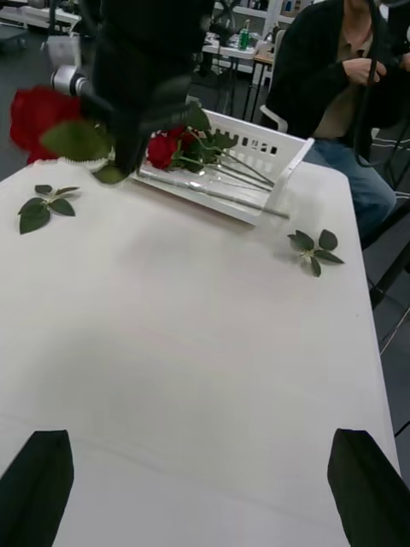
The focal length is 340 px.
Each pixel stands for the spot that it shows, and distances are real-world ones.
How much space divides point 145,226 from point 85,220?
10.8 centimetres

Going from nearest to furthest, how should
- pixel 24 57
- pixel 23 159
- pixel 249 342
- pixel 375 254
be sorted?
pixel 249 342
pixel 375 254
pixel 23 159
pixel 24 57

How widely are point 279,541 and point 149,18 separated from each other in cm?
44.3

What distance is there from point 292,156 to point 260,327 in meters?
0.48

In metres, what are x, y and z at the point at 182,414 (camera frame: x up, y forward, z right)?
(-0.155, 0.367, -0.023)

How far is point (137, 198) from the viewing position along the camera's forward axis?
686 mm

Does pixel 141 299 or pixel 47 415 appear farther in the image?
pixel 141 299

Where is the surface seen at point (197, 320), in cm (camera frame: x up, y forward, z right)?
(-6.5, 47.1, -0.8)

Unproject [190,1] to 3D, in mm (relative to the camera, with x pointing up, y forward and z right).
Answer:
(200, 243, -10)

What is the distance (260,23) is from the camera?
4369 millimetres

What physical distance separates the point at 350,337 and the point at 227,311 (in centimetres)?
18.4

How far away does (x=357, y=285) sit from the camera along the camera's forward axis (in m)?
0.58

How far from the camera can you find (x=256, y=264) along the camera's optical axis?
58.1cm

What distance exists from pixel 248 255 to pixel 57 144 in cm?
36.7

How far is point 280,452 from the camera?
35.1 centimetres

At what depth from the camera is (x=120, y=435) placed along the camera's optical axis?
34.2cm

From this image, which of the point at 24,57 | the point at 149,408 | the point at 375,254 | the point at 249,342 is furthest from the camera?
the point at 24,57

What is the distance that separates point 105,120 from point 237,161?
595 mm

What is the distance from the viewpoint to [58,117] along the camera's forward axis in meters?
0.31

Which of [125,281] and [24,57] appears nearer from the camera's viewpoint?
[125,281]

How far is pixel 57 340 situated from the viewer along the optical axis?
1.359 feet

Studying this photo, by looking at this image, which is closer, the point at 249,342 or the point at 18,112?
the point at 18,112

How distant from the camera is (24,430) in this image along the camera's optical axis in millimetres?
332
